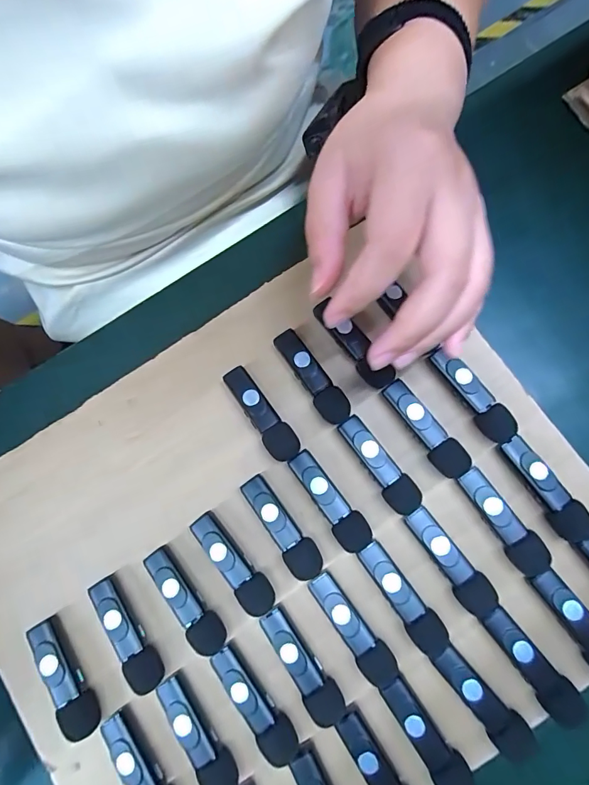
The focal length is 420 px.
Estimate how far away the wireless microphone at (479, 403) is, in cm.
25.3
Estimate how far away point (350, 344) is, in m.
0.26
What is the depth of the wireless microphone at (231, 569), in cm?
24.6
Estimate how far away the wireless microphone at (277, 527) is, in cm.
25.0
